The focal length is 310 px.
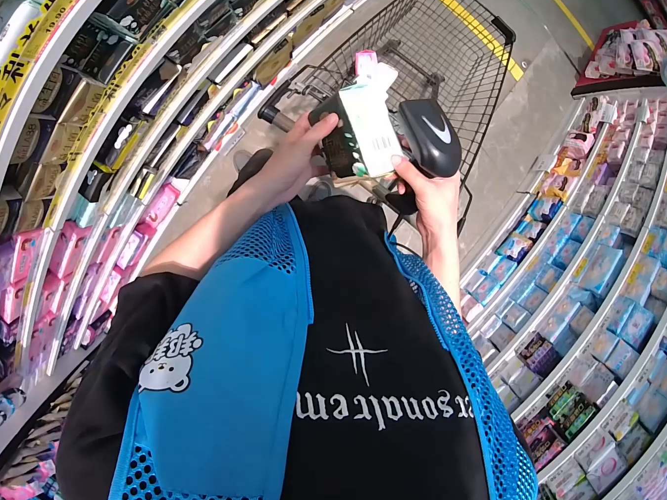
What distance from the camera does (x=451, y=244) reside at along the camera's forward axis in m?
0.374

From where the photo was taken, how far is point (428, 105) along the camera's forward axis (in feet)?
1.073

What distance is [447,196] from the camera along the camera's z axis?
1.176 ft

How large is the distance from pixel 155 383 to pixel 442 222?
343mm

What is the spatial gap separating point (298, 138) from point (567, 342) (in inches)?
44.65

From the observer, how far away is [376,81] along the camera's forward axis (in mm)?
780

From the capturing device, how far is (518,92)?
144.3 centimetres

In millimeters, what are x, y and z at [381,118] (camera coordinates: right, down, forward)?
(64, -168, 364)

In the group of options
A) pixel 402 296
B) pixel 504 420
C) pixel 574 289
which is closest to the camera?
pixel 504 420

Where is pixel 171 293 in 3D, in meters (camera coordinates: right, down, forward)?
(-0.161, 0.042, 0.273)

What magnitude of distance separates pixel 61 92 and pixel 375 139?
1.687 feet

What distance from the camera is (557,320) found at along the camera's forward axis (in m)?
0.900

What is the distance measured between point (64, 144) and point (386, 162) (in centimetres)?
56.1

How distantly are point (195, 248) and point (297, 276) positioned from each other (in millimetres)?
146

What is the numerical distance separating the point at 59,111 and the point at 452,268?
67.0 cm

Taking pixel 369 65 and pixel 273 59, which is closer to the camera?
pixel 369 65

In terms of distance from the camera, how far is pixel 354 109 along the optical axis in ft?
1.123

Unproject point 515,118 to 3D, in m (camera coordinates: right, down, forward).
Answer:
(1.107, -0.795, 1.481)

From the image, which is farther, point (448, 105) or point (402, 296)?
point (448, 105)

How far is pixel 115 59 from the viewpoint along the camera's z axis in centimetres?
35.7

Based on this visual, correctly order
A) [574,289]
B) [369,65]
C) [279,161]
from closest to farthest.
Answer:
[279,161] → [369,65] → [574,289]

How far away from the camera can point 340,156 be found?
37.2 centimetres

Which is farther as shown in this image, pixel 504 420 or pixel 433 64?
pixel 433 64
